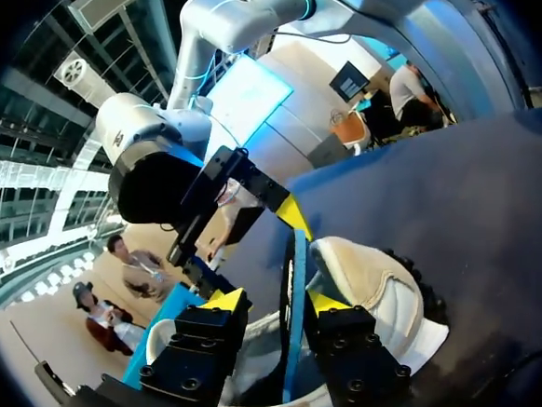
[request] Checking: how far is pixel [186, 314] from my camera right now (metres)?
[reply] 0.077 metres
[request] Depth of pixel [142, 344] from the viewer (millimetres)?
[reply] 466 millimetres
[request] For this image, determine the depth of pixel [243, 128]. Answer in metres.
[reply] 1.842 metres
